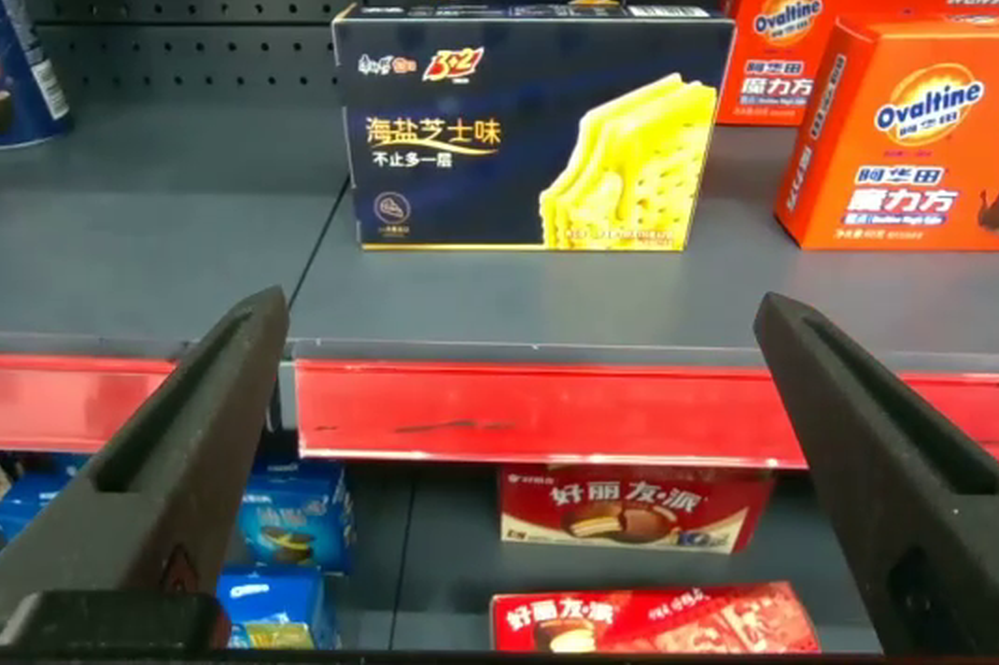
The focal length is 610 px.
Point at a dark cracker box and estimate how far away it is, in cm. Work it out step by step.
Pixel: (534, 127)
Endpoints: (343, 120), (713, 123)
Apparent span = sqrt((713 - 343)**2 + (123 - 120)**2) = 370 px
Physical span ~ 17.4 cm
Depth = focal length * physical span / apparent span = 610 * 17.4 / 370 = 28.7 cm
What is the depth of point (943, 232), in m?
0.316
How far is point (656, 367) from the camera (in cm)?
26.2
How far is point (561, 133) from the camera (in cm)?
29.2
